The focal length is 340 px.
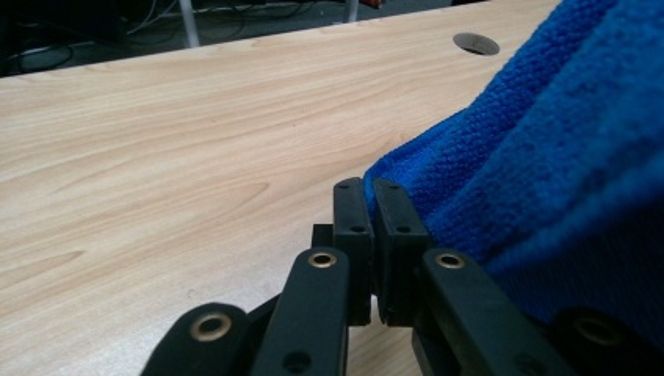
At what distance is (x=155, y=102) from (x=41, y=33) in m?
1.74

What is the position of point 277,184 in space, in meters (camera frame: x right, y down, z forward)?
(-0.033, -0.003, 0.206)

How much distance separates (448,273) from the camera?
0.07 m

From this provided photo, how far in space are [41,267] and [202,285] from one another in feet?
0.25

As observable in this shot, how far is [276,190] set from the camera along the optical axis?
203 millimetres

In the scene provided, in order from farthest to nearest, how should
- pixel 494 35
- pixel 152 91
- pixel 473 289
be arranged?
pixel 494 35 → pixel 152 91 → pixel 473 289

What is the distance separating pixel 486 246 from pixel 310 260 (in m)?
0.06

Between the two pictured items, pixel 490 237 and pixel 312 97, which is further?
pixel 312 97

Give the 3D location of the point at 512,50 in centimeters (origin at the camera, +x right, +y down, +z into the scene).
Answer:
(19.1, -14.6, 35.8)

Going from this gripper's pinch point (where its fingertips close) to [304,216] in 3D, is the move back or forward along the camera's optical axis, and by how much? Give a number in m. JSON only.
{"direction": "forward", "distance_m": 0.080}

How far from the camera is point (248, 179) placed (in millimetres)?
206

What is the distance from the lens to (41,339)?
139mm

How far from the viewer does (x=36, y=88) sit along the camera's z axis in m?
0.24

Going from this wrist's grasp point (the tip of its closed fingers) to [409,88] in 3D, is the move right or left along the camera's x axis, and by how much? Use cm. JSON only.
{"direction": "right", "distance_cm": 5.6}

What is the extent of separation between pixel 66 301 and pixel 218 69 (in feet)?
0.65

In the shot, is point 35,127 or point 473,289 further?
point 35,127

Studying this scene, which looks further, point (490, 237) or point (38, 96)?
point (38, 96)

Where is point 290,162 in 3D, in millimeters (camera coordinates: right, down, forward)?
(-27, -17, 219)

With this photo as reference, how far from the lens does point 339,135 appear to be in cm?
24.1

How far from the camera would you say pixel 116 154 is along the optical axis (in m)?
0.21

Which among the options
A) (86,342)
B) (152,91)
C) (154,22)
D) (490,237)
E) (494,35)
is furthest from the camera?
(154,22)

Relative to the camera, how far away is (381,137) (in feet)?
0.80

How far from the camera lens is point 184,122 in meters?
0.23

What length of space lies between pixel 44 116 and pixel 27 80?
0.165 feet

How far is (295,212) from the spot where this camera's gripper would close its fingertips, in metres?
0.09

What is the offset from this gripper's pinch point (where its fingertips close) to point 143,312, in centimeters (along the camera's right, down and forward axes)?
(-9.4, 5.3, 3.8)

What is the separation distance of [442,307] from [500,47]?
37.8 cm
